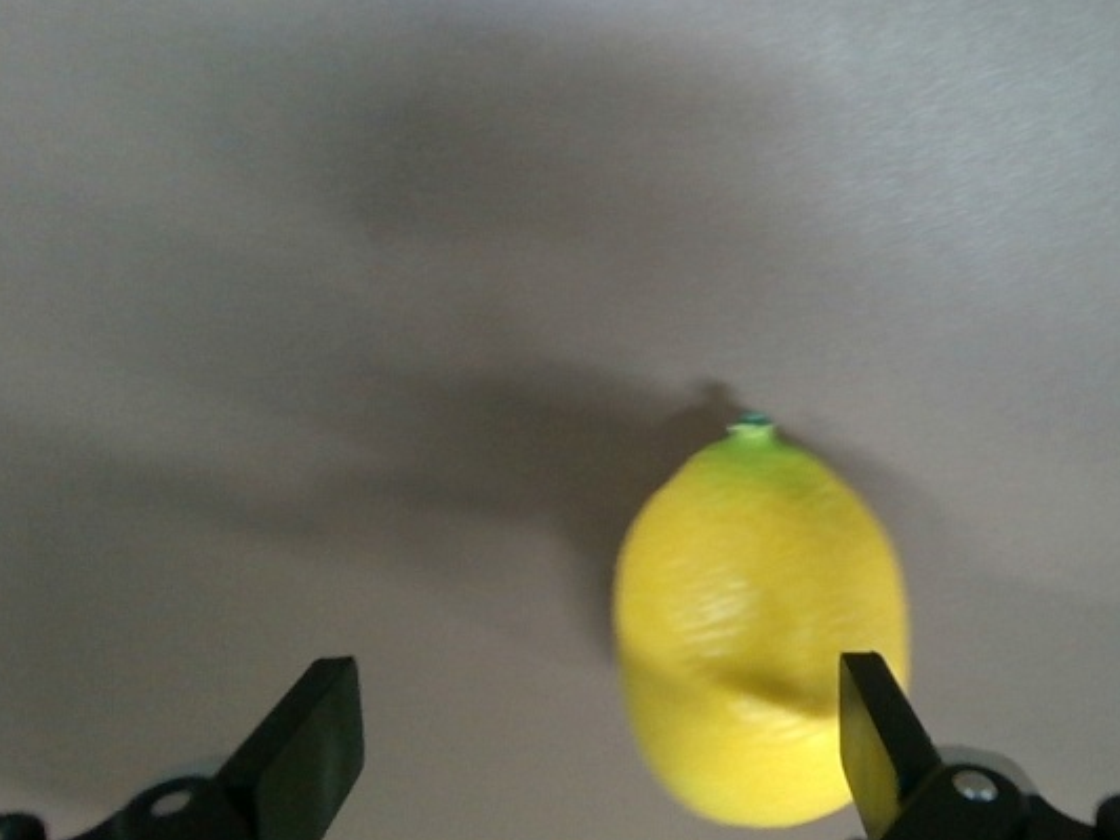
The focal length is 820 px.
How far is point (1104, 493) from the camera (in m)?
0.197
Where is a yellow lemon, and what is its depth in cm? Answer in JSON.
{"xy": [761, 571], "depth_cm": 14.9}
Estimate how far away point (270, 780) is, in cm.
11.5
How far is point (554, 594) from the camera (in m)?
0.214
